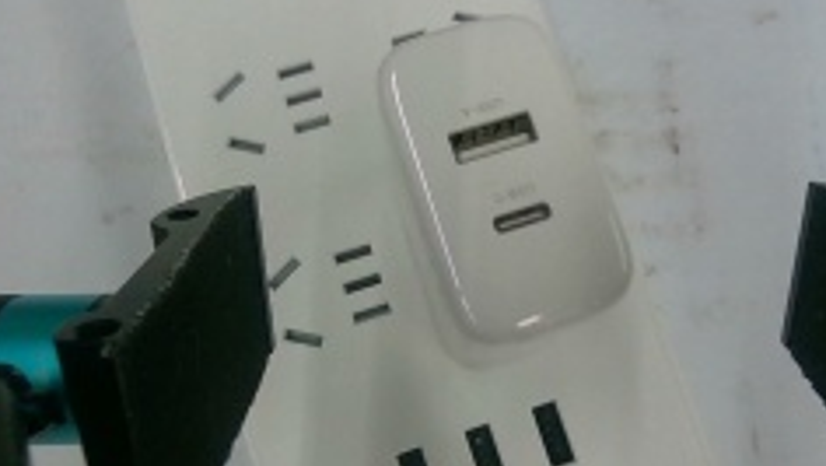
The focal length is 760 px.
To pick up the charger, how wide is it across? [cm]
2.6 centimetres.
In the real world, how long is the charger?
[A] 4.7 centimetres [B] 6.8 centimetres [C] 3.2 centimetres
A
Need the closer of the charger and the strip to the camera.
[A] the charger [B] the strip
A
